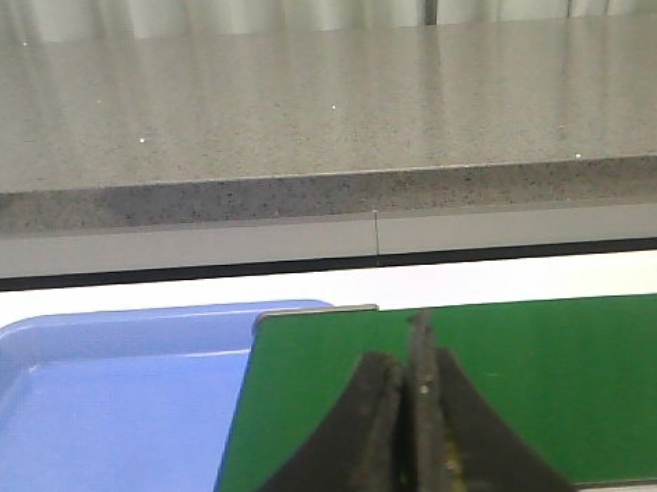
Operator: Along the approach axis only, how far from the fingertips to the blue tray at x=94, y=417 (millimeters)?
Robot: 289 mm
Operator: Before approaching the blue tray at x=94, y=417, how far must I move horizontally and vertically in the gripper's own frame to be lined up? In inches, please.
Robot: left: 7.8 in, down: 7.7 in
